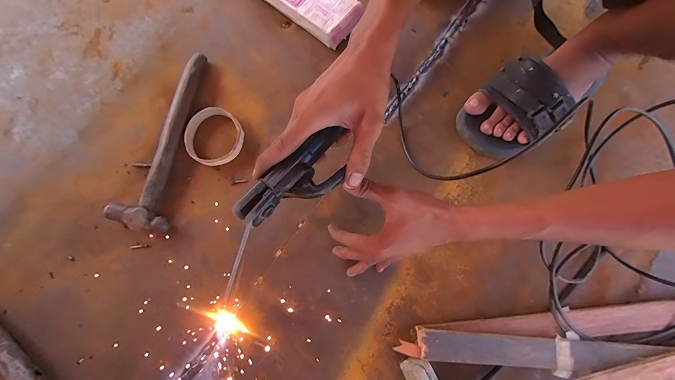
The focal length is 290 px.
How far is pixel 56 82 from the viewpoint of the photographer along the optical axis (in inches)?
18.75

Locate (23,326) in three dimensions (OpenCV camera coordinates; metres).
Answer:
(-0.440, 0.191, 0.408)

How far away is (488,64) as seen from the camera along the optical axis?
0.486 m

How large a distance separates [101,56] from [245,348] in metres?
0.520

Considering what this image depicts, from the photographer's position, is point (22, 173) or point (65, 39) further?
point (65, 39)

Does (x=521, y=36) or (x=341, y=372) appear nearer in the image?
(x=341, y=372)

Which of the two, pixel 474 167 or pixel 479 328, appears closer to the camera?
pixel 479 328

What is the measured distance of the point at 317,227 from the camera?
1.395 feet

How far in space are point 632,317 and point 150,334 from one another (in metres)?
0.647

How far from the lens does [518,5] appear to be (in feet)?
1.649

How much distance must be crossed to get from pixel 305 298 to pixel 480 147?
335 millimetres

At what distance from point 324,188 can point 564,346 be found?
1.190ft

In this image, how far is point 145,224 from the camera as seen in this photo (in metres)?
0.417

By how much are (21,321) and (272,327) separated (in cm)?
35.6

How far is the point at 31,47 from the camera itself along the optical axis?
492 mm

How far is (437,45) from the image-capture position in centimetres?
48.8

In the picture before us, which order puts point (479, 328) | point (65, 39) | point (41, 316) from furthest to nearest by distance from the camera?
1. point (65, 39)
2. point (41, 316)
3. point (479, 328)

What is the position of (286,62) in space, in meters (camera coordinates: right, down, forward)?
(-0.085, -0.210, 0.481)

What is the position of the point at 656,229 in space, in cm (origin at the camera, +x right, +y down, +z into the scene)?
(25.0, 3.1, 22.8)

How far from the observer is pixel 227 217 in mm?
434

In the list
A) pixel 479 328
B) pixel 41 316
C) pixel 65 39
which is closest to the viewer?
pixel 479 328

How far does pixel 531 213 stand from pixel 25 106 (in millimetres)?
723

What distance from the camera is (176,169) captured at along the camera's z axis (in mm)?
443
